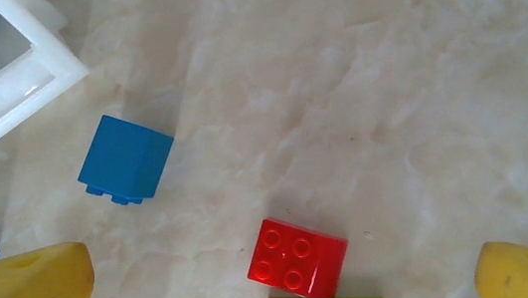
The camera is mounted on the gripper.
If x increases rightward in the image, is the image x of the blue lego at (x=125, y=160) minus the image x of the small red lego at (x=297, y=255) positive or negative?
negative
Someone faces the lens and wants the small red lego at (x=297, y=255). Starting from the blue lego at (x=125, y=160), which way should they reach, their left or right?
left
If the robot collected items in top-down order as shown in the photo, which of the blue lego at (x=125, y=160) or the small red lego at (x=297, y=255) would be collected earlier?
the blue lego
